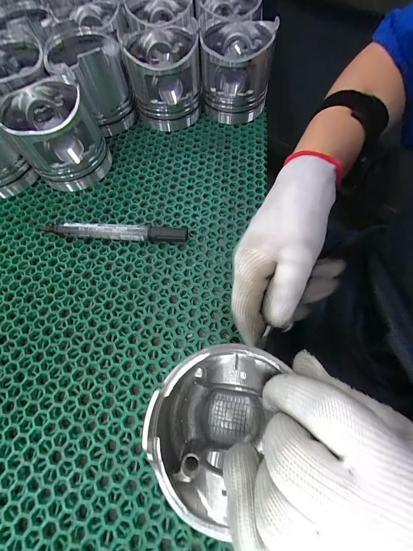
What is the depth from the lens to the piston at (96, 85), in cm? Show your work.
Edge pixels: (54, 35), (131, 126)
Real span across the line of sight ~ 15.7 cm
Apparent span = sqrt((131 - 54)**2 + (126 - 35)**2) = 119 px
Focal length ~ 240 px
Depth = focal length * real span / apparent span = 240 * 15.7 / 119 = 31.7 cm
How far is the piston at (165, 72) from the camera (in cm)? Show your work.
Edge pixels: (161, 26), (162, 132)
Real span across the line of sight ~ 13.9 cm
Apparent span = sqrt((162 - 161)**2 + (132 - 26)**2) = 106 px
Depth = focal length * real span / apparent span = 240 * 13.9 / 106 = 31.5 cm
